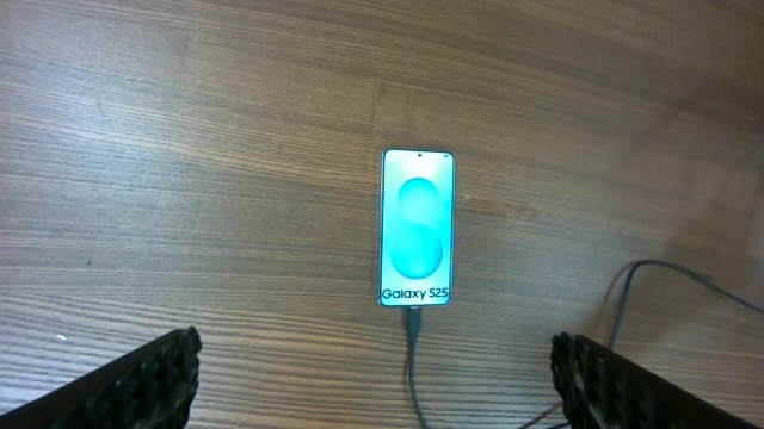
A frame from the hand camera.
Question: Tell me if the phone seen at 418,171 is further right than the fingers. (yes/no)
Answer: yes

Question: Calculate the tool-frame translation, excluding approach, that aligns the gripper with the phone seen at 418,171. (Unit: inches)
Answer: Shift 1.3 inches to the right and 1.9 inches down.

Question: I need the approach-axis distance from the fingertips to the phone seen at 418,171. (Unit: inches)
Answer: Still 10.5 inches.

